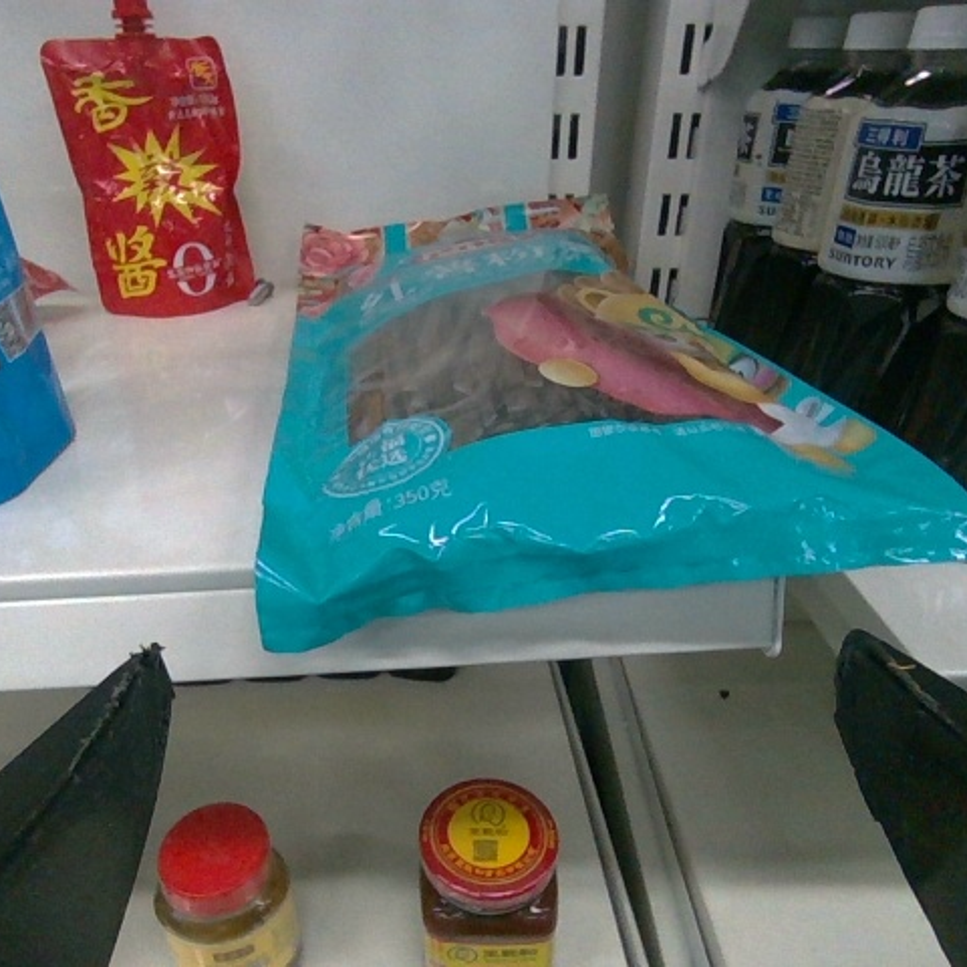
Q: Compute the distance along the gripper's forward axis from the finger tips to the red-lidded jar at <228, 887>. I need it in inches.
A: 6.3in.
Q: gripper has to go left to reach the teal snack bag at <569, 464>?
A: No.
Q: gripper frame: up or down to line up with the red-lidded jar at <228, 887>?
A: Down.
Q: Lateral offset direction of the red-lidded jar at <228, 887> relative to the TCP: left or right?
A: Left.
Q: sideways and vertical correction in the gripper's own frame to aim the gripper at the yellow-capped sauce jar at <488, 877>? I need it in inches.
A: Right 0.9in; down 11.0in.
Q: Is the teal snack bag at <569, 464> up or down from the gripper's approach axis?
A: Down.
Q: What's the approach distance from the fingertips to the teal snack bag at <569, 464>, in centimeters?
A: 13.1cm.
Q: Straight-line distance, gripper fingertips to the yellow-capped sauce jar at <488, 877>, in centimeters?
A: 32.6cm.
